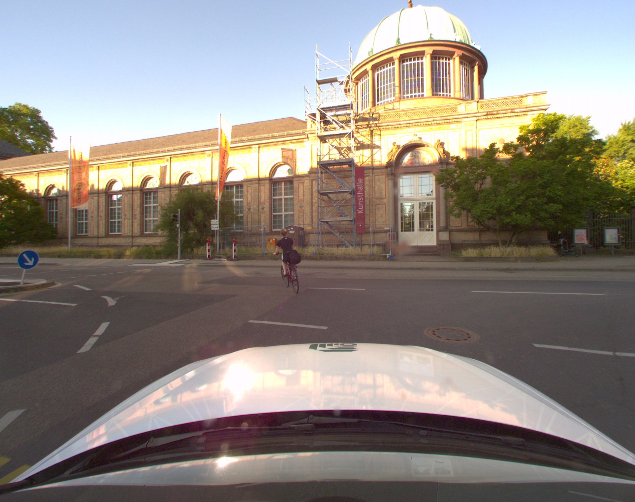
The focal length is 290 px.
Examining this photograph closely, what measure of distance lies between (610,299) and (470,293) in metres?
2.84

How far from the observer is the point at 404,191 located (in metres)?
21.2

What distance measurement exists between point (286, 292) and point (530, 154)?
16538 mm

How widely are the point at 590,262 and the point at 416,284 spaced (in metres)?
12.3

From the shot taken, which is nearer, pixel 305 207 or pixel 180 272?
pixel 180 272

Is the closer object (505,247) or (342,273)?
(342,273)

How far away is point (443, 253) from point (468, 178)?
18.6 ft

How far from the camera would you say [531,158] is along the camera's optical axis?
15.5 meters

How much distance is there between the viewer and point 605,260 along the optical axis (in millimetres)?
15286

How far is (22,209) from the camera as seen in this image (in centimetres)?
2982

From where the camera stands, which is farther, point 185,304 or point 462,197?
point 462,197

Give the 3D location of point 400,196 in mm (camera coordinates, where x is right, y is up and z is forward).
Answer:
(6227, 4029, 21290)

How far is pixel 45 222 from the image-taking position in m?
32.4

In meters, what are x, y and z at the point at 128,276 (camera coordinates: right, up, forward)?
(-7.93, -1.04, 12.83)

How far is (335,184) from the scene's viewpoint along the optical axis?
73.5 feet

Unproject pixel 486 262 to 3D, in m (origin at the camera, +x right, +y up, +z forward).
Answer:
(9.18, -0.58, 15.47)

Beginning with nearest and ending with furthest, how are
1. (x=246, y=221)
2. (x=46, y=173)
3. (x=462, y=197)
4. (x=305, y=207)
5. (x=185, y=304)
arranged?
(x=185, y=304), (x=462, y=197), (x=305, y=207), (x=246, y=221), (x=46, y=173)

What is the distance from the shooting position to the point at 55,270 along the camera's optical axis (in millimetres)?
16396

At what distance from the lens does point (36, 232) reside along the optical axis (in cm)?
3563

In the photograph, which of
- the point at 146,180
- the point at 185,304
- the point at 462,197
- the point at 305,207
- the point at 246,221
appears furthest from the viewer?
the point at 146,180

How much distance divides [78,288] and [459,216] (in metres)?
17.4

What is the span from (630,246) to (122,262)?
117ft

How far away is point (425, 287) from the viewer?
28.2 feet
